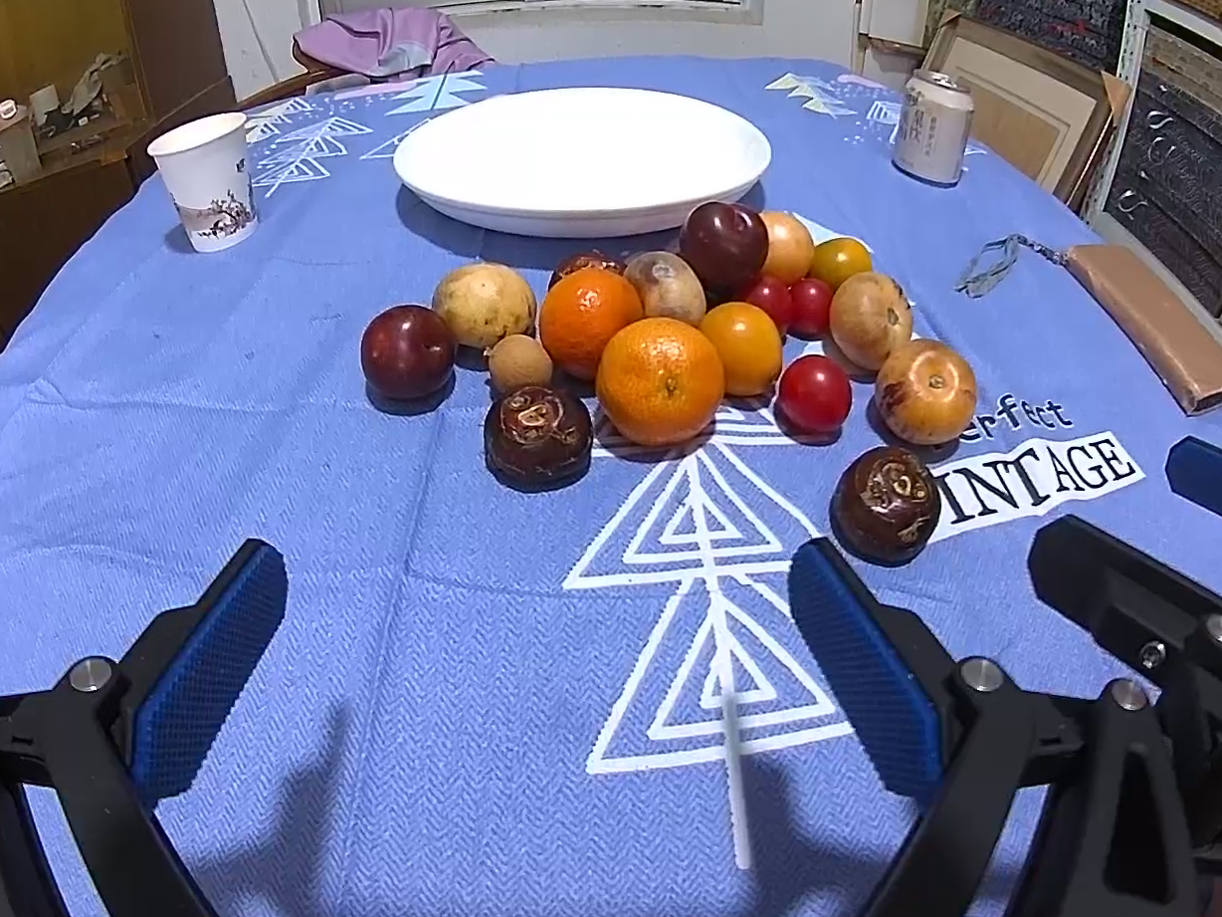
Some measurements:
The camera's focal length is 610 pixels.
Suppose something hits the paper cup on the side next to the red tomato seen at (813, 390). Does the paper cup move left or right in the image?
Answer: left
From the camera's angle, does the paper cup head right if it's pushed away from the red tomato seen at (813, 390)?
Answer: no
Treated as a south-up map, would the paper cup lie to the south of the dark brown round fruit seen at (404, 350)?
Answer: yes
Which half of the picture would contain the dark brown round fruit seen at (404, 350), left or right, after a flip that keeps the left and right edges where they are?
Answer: left
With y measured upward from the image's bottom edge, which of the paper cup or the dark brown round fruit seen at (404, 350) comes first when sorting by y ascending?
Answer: the dark brown round fruit
